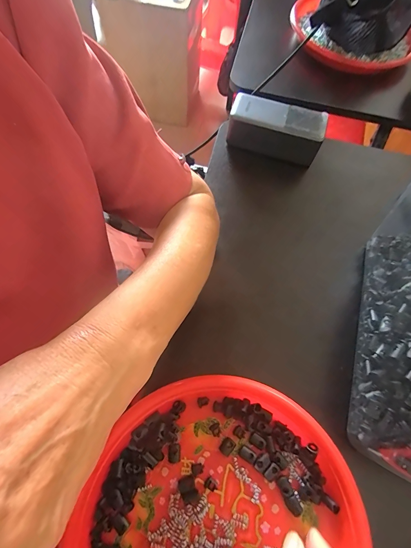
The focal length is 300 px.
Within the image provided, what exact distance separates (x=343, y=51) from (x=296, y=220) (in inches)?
13.72

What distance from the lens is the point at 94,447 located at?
0.453 feet

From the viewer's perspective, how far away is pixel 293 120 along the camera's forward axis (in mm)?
401

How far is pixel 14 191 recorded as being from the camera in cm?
18.9

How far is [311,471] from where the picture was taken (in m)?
0.27

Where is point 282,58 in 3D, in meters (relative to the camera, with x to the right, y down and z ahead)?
(0.279, -0.784, 1.074)

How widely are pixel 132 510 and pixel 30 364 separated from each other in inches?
7.93

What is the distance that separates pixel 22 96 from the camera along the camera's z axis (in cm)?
17.5

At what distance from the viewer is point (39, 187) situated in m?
0.20

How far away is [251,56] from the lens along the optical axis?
3.895ft

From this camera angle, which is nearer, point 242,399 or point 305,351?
point 242,399

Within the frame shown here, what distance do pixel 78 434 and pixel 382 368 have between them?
258 mm

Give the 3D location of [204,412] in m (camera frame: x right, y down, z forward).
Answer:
(-0.001, 0.137, 0.291)

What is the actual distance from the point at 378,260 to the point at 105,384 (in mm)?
338

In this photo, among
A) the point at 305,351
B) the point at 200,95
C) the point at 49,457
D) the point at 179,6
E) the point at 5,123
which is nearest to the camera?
the point at 49,457

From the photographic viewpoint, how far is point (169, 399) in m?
0.28

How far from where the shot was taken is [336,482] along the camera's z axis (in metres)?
0.26

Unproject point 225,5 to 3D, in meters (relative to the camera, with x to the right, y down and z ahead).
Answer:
(0.103, -1.365, 1.501)

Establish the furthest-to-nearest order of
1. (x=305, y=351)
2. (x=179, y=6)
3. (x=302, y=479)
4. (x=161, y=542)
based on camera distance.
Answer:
1. (x=179, y=6)
2. (x=305, y=351)
3. (x=302, y=479)
4. (x=161, y=542)

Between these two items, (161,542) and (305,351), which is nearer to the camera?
(161,542)

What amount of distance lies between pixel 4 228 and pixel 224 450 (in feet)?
0.84

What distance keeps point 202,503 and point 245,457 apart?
0.171 feet
